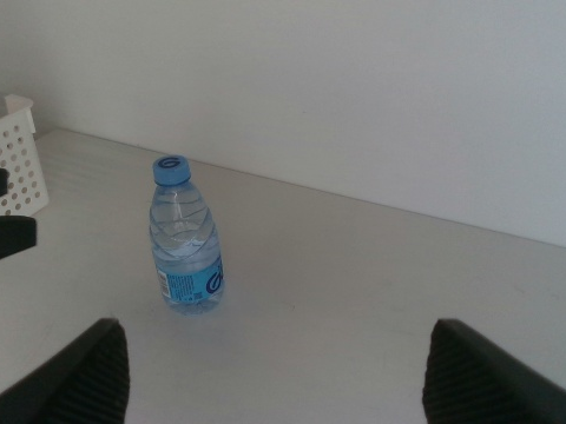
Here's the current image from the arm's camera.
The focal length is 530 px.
distance camera the bottle @ (188, 240)
(Unit: cm) Just the number.
Answer:
47.7
distance camera the spot at (462, 90)
(Unit: cm) Just the number.
Answer:
56.4
distance camera the spot at (160, 132)
(Unit: cm) Just the number.
Answer:
78.6
distance camera the spot at (188, 406)
(Unit: cm) Just the number.
Answer:
44.7
distance camera the spot at (557, 70)
(Unit: cm) Just the number.
Answer:
51.6
distance camera the spot at (290, 153)
(Unit: cm) Just the number.
Answer:
70.4
Along the viewing direction, how far away is the spot at (447, 280)? (Unit: cm) Just the number.
Answer:
56.9
